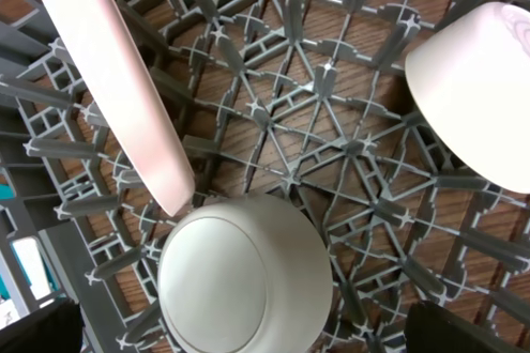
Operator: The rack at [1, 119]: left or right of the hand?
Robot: left
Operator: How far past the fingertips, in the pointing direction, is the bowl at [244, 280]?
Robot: roughly 82 millimeters
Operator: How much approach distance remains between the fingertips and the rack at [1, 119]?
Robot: roughly 235 millimeters
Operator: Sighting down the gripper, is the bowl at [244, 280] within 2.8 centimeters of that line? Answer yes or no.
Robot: no
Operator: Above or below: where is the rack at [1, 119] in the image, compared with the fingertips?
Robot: above
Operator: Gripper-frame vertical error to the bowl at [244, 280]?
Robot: down: 54 millimeters
